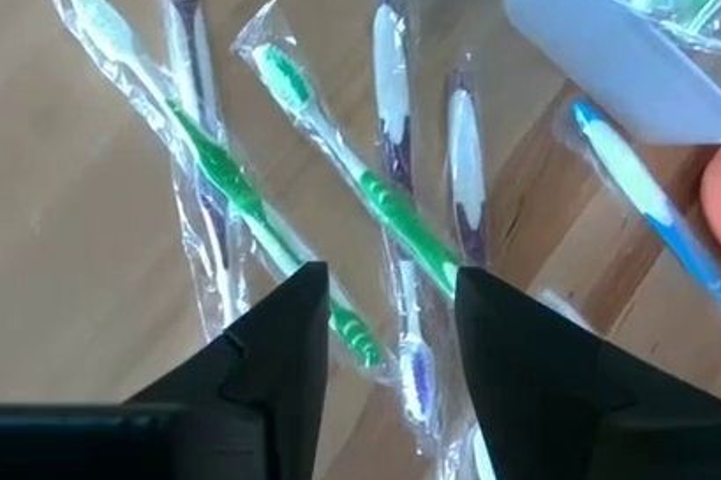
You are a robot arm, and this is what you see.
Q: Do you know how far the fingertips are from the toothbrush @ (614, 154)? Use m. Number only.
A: 0.194
